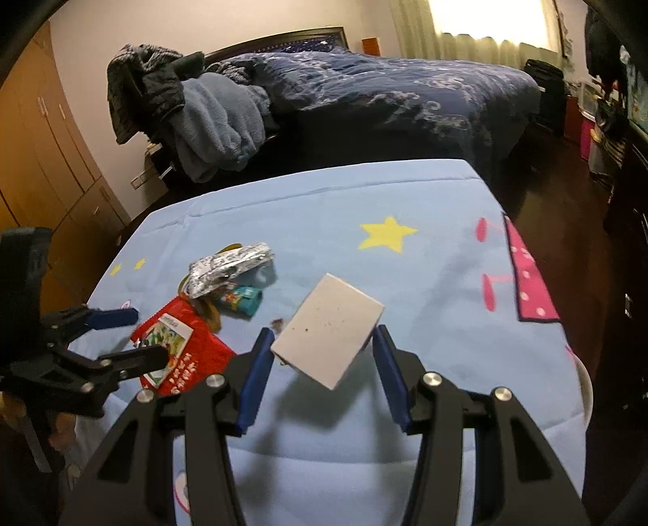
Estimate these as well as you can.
**Question:** Is the camera more than 40cm away from the blue star-print cloth at (365,194)? (Y/N)
**Answer:** N

**Question:** ok so the point at (394,112) and the point at (178,446), which one is further away from the camera in this shot
**Answer:** point at (394,112)

**Question:** The point at (204,308) or the point at (492,124): which one is nearer the camera?
**Answer:** point at (204,308)

**Question:** Which lies at a shorter distance from the camera: the point at (167,277) or the point at (121,239)?
**Answer:** point at (167,277)

**Question:** What's the distance from my viewpoint to the point at (462,177)? Report lengths in cm.
**Answer:** 24.7

